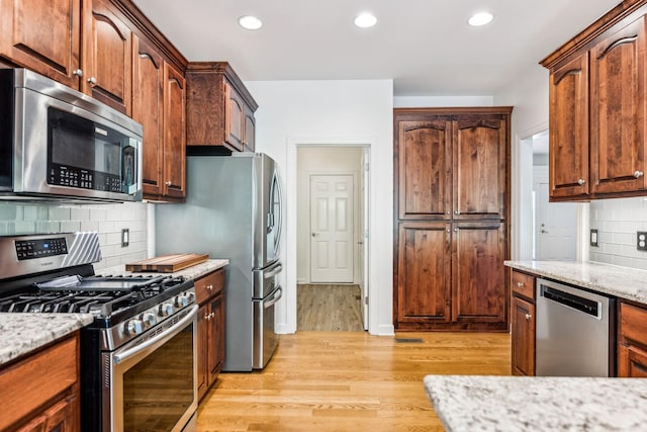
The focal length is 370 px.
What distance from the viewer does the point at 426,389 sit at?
28.1 inches

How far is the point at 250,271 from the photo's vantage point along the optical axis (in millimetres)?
2812

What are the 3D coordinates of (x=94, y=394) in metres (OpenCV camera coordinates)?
(-0.77, 0.60, 1.24)

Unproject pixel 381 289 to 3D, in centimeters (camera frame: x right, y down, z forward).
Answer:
(59, 75, 379)

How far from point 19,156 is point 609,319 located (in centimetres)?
246

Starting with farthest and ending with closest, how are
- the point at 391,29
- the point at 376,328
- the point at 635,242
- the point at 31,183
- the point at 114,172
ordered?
the point at 376,328
the point at 391,29
the point at 635,242
the point at 114,172
the point at 31,183

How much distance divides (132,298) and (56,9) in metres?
1.21

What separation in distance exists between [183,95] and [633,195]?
289 cm

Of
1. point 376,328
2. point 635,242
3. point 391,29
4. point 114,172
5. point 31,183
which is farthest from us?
point 376,328

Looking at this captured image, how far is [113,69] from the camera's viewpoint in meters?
1.90

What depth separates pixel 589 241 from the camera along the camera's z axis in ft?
8.86

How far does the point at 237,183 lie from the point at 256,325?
109cm

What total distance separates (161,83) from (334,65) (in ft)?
5.39

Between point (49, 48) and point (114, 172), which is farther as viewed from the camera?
point (114, 172)

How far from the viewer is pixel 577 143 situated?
2.28 meters

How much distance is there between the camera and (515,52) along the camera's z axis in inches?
126

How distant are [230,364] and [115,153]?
1.79 m

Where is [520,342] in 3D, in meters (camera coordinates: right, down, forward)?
(1.31, 0.84, 2.46)

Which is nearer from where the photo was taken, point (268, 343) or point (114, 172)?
point (114, 172)

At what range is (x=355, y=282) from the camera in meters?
6.50

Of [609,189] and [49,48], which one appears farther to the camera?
[609,189]

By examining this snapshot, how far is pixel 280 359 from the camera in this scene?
10.2 ft

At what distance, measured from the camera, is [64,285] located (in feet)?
5.81
